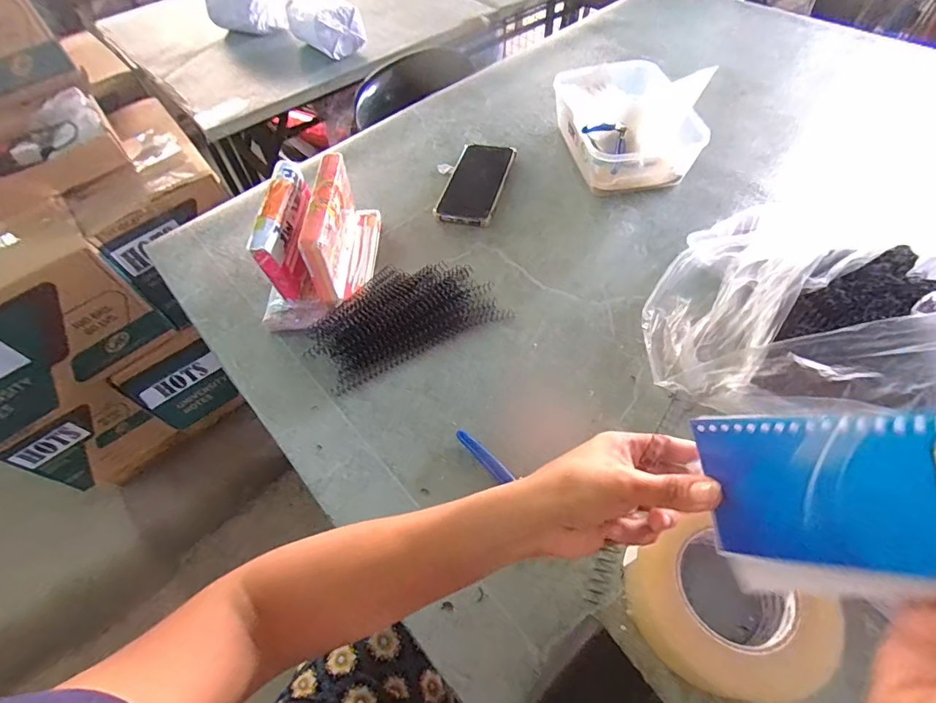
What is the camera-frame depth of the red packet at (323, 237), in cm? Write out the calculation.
Edge pixels: (339, 153), (319, 301)
True span parallel to the image plane ~ 17.8 cm
Span in pixels = sqrt((339 - 319)**2 + (301 - 153)**2) = 149 px
Focal length ~ 450 px
Depth = focal length * true span / span in pixels = 450 * 17.8 / 149 = 53.8 cm
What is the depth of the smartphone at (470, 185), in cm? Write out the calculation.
Edge pixels: (490, 145), (458, 223)
True span parallel to the image plane ~ 12.2 cm
Span in pixels = sqrt((490 - 458)**2 + (223 - 145)**2) = 84 px
Depth = focal length * true span / span in pixels = 450 * 12.2 / 84 = 65.4 cm
